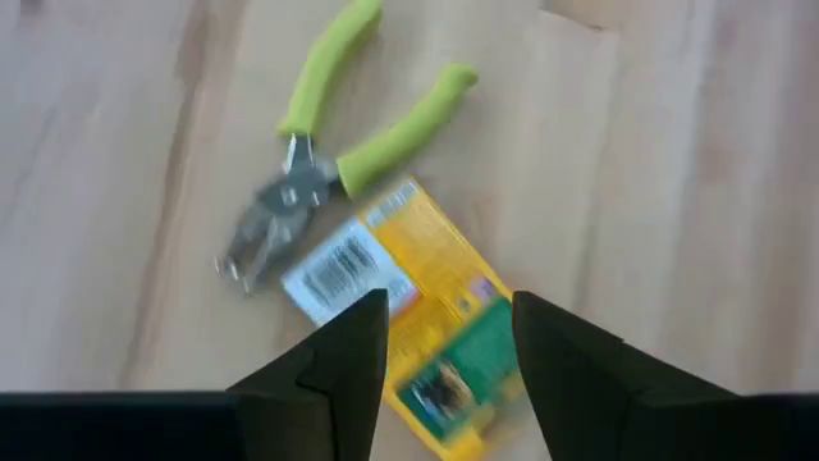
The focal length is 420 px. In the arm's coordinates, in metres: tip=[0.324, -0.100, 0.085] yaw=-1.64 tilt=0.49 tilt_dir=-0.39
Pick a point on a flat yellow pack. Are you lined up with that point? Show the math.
Flat yellow pack: pixel (435, 319)
Spot straight below the gripper: (412, 298)
Error right in the picture ≈ 0.010 m
Error up in the picture ≈ -0.009 m
Picture right, in the arm's axes = (cos(yaw), sin(yaw)) = (cos(-1.64), sin(-1.64)) = (-0.069, -0.998)
Picture up, in the arm's axes = (-sin(yaw), cos(yaw)) = (0.998, -0.069)
Move = error right × picture right + error up × picture up = 0.010 × (-0.069, -0.998) + (-0.009) × (0.998, -0.069) = (-0.010, -0.009) m
Goal = tip + move = (0.324, -0.100) + (-0.010, -0.009) = (0.314, -0.109) m
Distance to move = √((-0.010)² + (-0.009)²) = 0.013 m
Lined up (within 0.02 m)? 0.013 < 0.02, so yes
